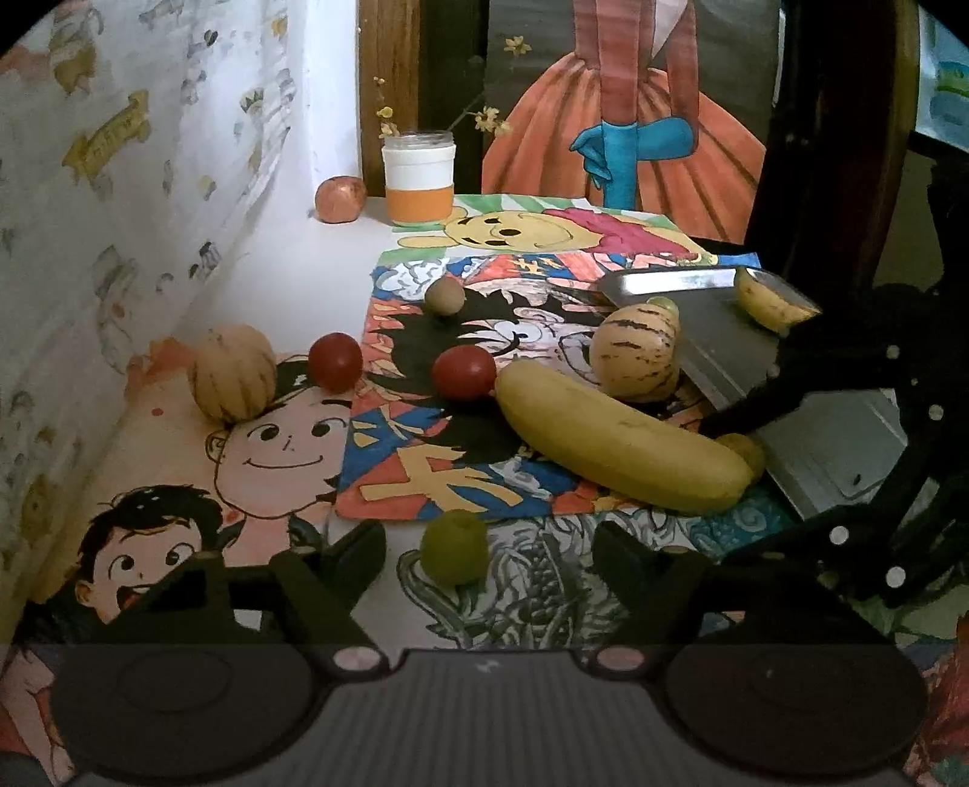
Q: Towing the large banana at (618, 445) and the orange-and-white jar away from the lens together, is the orange-and-white jar the trailing one?
A: No
Q: Put a dot at the midpoint of the striped melon and the green grape at (456, 545): is the striped melon to the dot's right or left?
A: Right
Q: To push the reddish fruit at (341, 199) toward the large banana at (618, 445), should I put my hand on the left or right side of the reddish fruit at (341, 199), as seen from the camera?
A: Left
Q: Which side of the orange-and-white jar, right or left in the camera view, faces away from the striped melon?
A: Left
Q: Which half of the photo would you search to find the small banana at (767, 300), right or left?
A: Right
Q: Judging sizes from this photo as if everything were the same distance away, would you underestimate or overestimate the size of the large banana at (618, 445) relative to the reddish fruit at (341, 199)?
A: Overestimate
